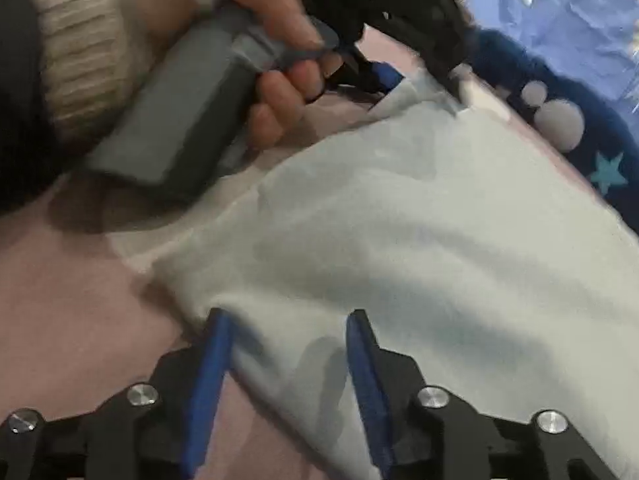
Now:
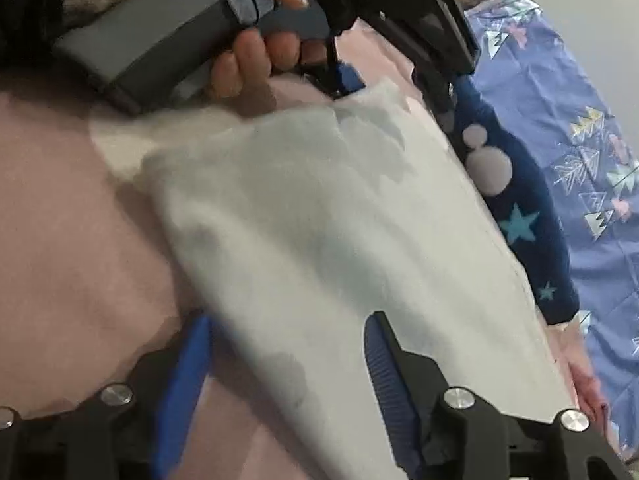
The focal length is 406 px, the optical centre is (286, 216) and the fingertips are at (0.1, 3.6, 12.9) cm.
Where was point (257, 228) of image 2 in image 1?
[288, 287]
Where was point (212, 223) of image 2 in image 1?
[235, 301]
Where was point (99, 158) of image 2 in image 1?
[126, 270]
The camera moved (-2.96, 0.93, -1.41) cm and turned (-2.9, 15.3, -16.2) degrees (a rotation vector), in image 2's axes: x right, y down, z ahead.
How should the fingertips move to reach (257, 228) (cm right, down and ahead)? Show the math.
Same point in image 1: (288, 287)
Lens distortion: small
Corrected for the turn = (288, 287) rotated by (2.9, -15.3, 16.2) degrees = (161, 251)
Shift in x = 161 - 257 = -96 px
Pixels from centre = 161 - 286 = -125 px
Depth = (focal length * move right - pixels from centre * move ahead) / shift = (406 * (-2.96) - (-125) * (-1.41)) / (-96) = (-1201.76 - 176.25) / (-96) = -1378.01 / (-96) = 14.4 cm
Right of the camera = (x - centre x) * depth / focal length = (257 - 286) * 14.4 / 406 = -1.0 cm
Down from the camera = (y - centre y) * depth / focal length = (228 - 216) * 14.4 / 406 = 0.4 cm
Offset = (right, down, depth) - fingertips = (-1.0, 0.4, 14.4) - (0.1, 3.6, 12.9) = (-1.1, -3.2, 1.5) cm
Between the fingers? no
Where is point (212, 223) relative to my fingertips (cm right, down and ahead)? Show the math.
Same point in image 1: (235, 301)
Lens distortion: small
Corrected for the turn = (235, 301) rotated by (2.9, -15.3, 16.2) degrees = (99, 251)
Shift in x = 99 - 212 = -113 px
Pixels from centre = 99 - 286 = -187 px
Depth = (focal length * move right - pixels from centre * move ahead) / shift = (406 * (-2.96) - (-187) * (-1.41)) / (-113) = (-1201.76 - 263.67) / (-113) = -1465.43 / (-113) = 13.0 cm
Right of the camera = (x - centre x) * depth / focal length = (212 - 286) * 13.0 / 406 = -2.4 cm
Down from the camera = (y - centre y) * depth / focal length = (223 - 216) * 13.0 / 406 = 0.2 cm
Offset = (right, down, depth) - fingertips = (-2.4, 0.2, 13.0) - (0.1, 3.6, 12.9) = (-2.5, -3.4, 0.1) cm
Between the fingers? no
